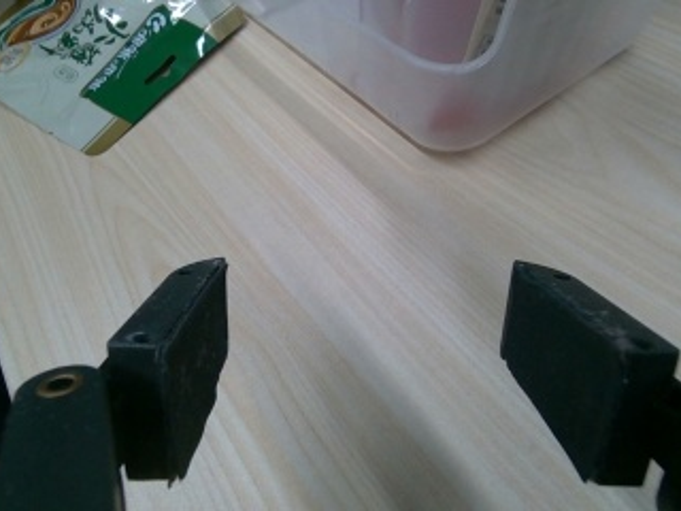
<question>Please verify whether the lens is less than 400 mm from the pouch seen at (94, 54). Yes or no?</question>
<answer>Yes.</answer>
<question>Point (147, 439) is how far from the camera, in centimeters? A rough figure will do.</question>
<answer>Around 7 cm.</answer>
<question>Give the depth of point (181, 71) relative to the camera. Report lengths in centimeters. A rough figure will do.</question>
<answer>Around 26 cm.</answer>
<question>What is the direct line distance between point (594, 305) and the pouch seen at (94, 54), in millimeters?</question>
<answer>Around 301 mm.</answer>
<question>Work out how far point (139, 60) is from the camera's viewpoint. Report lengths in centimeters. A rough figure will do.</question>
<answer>Around 26 cm.</answer>
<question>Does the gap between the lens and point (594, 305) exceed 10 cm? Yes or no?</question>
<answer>No.</answer>
